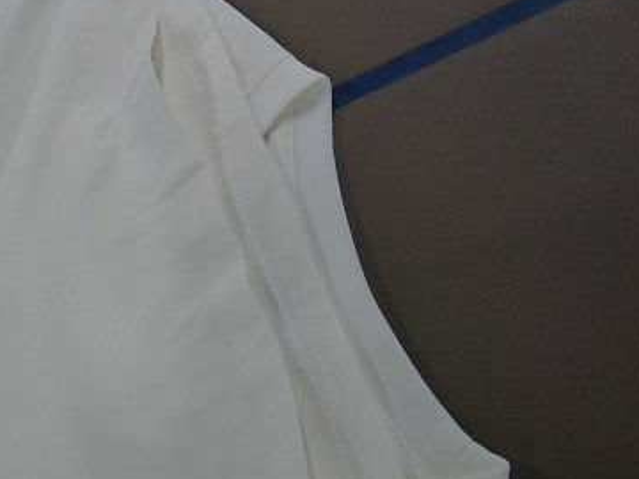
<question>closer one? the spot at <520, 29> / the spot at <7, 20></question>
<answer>the spot at <520, 29></answer>
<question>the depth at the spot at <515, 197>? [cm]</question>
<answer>30.4 cm</answer>
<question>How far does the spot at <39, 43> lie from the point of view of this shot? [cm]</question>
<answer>41.1 cm</answer>
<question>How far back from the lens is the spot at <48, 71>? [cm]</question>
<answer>40.2 cm</answer>
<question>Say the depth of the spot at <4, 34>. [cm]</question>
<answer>42.1 cm</answer>
